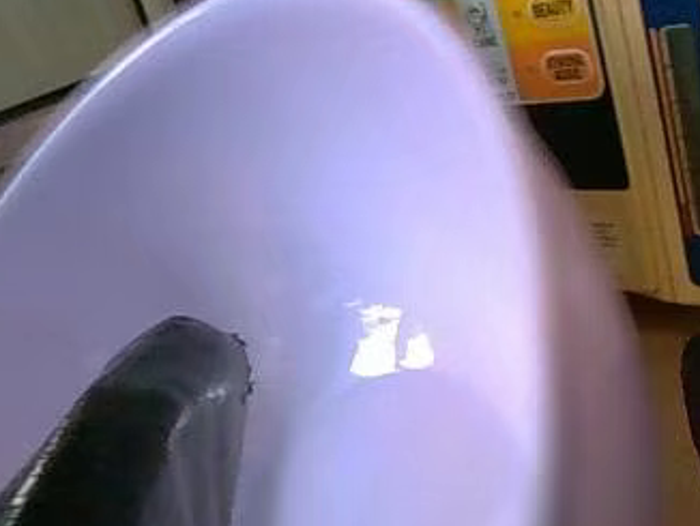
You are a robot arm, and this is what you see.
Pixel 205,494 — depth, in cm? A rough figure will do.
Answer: It's about 9 centimeters away.
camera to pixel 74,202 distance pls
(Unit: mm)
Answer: Estimated at 169 millimeters.
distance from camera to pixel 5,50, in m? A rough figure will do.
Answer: It's about 0.30 meters away.
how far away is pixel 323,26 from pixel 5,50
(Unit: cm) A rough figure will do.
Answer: Roughly 21 centimeters in a straight line.
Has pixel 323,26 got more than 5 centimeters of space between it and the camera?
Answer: yes
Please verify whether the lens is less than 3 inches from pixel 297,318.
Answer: no
